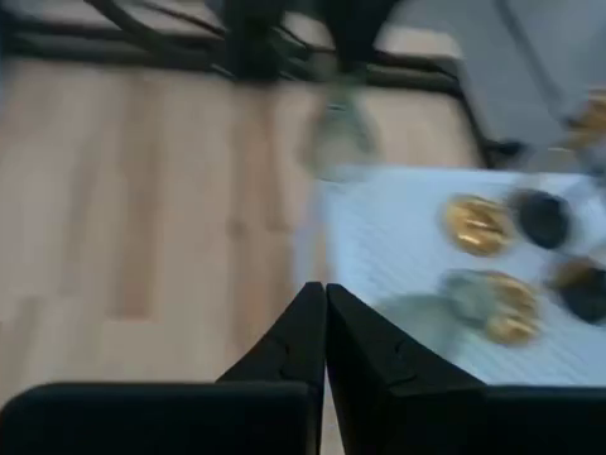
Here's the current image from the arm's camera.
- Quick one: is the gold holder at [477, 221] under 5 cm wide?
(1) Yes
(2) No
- 2
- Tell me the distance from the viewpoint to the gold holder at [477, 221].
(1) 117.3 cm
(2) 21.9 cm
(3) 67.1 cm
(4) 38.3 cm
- 4
